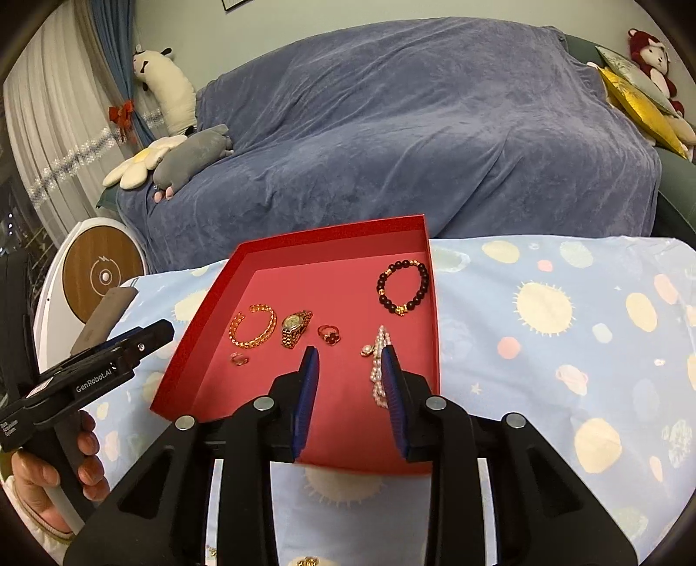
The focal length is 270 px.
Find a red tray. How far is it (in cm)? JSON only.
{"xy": [325, 272], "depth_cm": 32.0}
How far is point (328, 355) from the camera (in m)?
0.237
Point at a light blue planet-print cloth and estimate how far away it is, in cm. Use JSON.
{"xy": [573, 335], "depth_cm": 17.5}
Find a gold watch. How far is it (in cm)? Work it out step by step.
Location: (296, 323)
Edges: (281, 344), (303, 310)
Span in pixels = √((303 - 281)² + (344 - 310)²) = 40 px
True span ≈ 4.1 cm
Depth = focal length × true span / span in pixels = 270 × 4.1 / 40 = 27.7 cm
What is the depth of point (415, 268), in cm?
28.3
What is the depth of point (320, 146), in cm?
75.1
